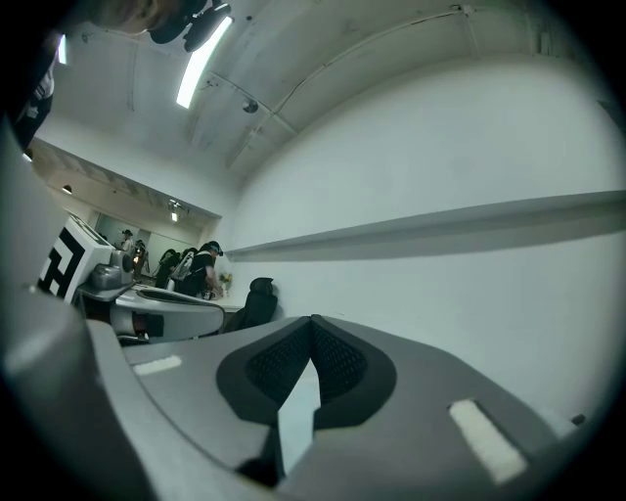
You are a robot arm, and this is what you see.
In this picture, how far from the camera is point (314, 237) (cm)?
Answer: About 105.7 centimetres.
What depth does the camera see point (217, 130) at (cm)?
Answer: 174.9 centimetres.
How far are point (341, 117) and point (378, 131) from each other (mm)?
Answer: Around 594 millimetres.
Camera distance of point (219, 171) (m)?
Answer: Roughly 2.429 metres.
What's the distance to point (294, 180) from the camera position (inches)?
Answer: Looks like 53.5 inches.
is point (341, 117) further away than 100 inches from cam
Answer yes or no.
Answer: No.
